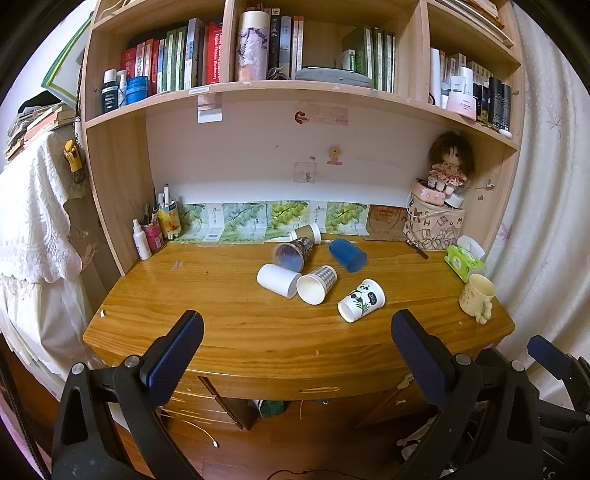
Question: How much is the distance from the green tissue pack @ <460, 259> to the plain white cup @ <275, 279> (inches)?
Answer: 21.9 inches

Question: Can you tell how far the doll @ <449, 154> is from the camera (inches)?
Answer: 22.6 inches

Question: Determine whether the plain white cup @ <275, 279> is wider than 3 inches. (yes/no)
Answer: no

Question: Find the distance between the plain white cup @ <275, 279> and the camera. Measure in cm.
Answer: 49.4 centimeters

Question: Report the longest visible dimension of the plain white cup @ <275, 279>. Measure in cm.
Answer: 9.3 centimeters

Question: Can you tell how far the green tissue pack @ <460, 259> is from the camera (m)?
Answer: 0.565 meters

